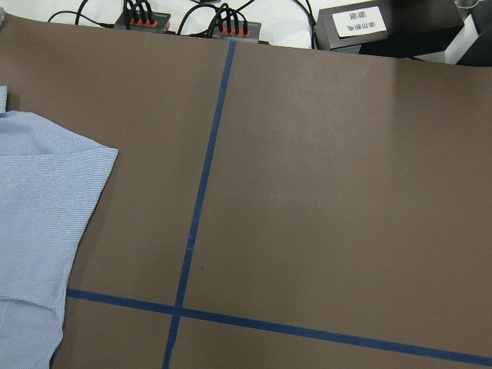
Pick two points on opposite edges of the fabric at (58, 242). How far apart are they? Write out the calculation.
True size ≈ 29.6 cm
Edges: (58, 126), (58, 344)
Size in pixels = 344 − 126 = 218 px
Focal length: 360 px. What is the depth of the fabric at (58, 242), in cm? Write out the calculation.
Distance = focal length × true size / size in pixels = 360 × 29.6 / 218 = 48.9 cm
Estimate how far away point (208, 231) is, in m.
0.470
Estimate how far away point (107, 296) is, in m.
0.451
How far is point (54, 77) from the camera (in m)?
0.544
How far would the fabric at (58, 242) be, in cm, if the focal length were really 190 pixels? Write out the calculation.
Distance = focal length × true size / size in pixels = 190 × 29.6 / 218 = 25.8 cm
